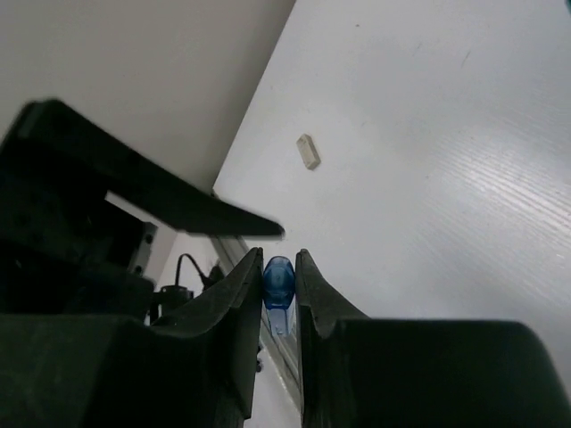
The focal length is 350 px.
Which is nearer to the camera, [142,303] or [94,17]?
[142,303]

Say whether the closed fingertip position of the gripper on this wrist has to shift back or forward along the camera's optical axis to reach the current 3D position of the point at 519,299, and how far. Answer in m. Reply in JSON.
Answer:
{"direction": "forward", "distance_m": 0.133}

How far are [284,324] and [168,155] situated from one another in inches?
24.51

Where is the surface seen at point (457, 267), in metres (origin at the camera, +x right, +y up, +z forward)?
(0.152, -0.053, 0.324)

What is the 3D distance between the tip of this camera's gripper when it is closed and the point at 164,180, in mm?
69

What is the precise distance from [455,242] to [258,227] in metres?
0.228

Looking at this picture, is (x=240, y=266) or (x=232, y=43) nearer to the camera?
(x=240, y=266)

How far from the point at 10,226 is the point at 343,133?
388 millimetres

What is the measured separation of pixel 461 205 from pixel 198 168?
1.844 feet

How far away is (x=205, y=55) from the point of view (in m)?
0.633

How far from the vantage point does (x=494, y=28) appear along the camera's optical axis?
331mm

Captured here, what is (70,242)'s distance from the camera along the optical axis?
0.162 metres

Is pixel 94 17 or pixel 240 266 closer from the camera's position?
pixel 240 266

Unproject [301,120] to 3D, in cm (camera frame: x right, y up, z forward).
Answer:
(1.2, 14.0, 54.0)

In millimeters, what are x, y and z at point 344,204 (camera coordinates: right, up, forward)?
(65, 9, 444)

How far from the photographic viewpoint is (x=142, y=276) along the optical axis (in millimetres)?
199

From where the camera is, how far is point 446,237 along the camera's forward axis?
336 mm

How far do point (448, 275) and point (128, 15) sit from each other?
0.595 m

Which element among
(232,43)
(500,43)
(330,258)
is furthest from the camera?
(232,43)

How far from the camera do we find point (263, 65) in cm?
68.9

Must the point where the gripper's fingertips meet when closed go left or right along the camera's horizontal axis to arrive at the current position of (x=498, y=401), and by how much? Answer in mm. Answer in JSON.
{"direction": "right", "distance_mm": 23}

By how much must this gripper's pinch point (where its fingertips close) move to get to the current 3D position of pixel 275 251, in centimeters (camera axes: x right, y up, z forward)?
(-2.2, -4.2, 39.3)

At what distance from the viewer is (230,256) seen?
0.641 m

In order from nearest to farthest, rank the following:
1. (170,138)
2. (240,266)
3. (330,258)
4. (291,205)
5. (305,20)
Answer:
(240,266) < (330,258) < (291,205) < (305,20) < (170,138)

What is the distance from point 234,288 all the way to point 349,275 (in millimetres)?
338

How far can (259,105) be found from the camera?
0.646 metres

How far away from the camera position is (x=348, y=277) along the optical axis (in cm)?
42.2
